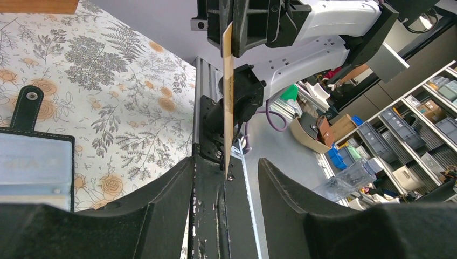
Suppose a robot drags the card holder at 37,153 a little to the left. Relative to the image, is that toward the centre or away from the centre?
away from the centre

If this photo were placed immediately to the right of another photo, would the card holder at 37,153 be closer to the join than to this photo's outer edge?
yes

